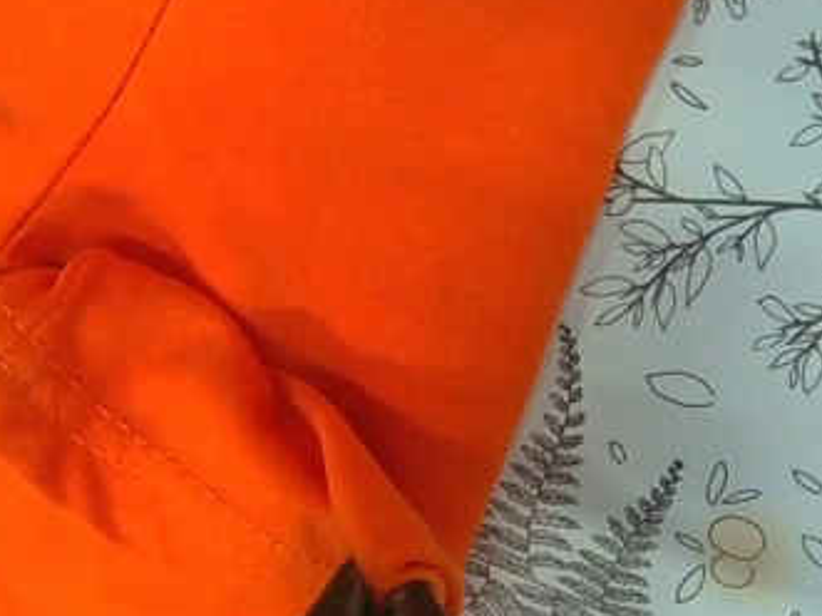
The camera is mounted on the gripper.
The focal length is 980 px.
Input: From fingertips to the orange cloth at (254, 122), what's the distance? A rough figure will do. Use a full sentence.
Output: From the fingertips, the distance to the orange cloth comes to 3in.
